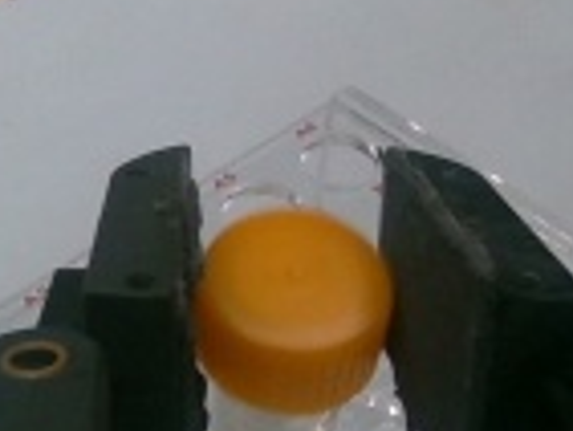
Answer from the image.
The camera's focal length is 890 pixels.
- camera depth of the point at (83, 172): 289 mm
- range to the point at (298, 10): 361 mm
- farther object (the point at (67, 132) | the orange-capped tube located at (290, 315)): the point at (67, 132)
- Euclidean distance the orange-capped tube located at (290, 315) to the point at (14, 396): 34 mm
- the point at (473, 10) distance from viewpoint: 367 mm
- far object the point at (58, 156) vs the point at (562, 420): the point at (58, 156)
